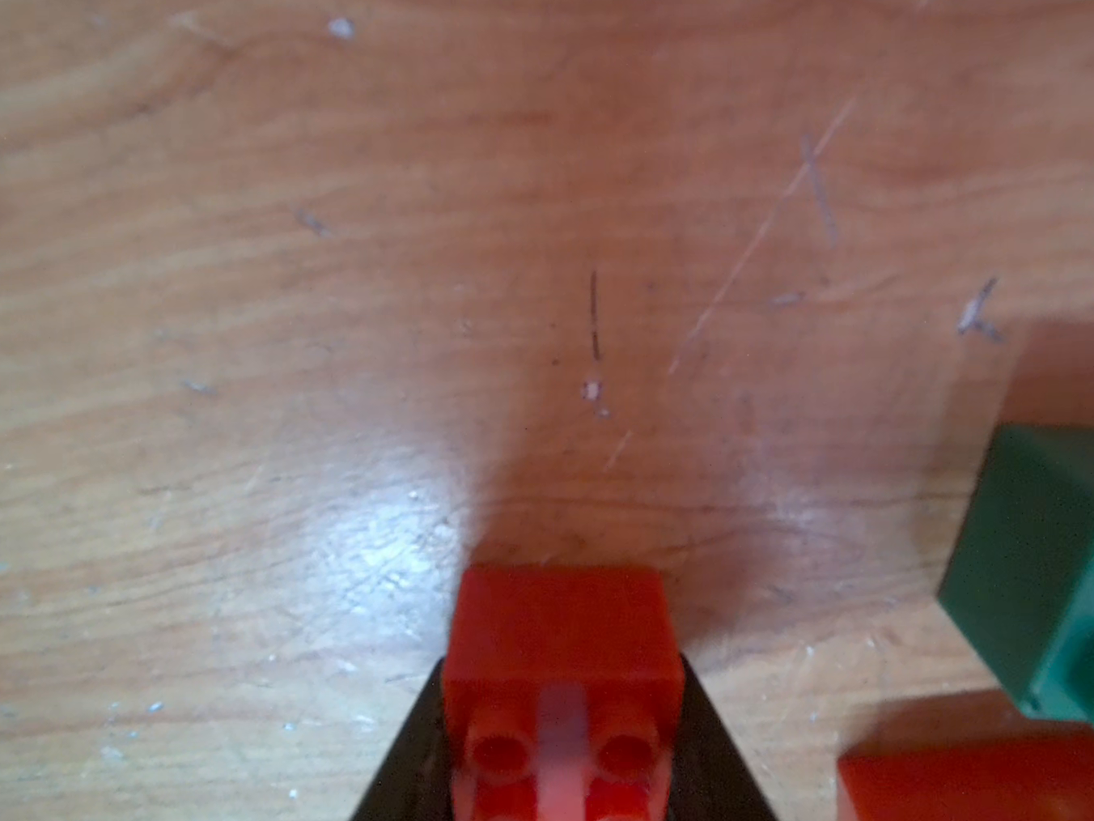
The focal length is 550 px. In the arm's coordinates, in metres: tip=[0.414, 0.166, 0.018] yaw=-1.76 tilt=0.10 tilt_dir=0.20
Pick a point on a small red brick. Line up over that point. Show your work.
Small red brick: at (559, 632)
Where the gripper would land: (568, 686)
Offset right in the image ≈ -0.002 m
Offset up in the image ≈ 0.021 m
Image right, in the arm's axes = (cos(yaw), sin(yaw)) = (cos(-1.76), sin(-1.76)) = (-0.188, -0.982)
Image up, in the arm's axes = (-sin(yaw), cos(yaw)) = (0.982, -0.188)
Move = offset right · image right + offset up · image up = -0.002 · (-0.188, -0.982) + 0.021 · (0.982, -0.188) = (0.021, -0.002) m
Goal = tip + move = (0.414, 0.166) + (0.021, -0.002) = (0.435, 0.164) m
Length of the move = √(0.021² + (-0.002)²) = 0.021 m
Already lined up (within 0.02 m)? 0.021 ≥ 0.02, so no
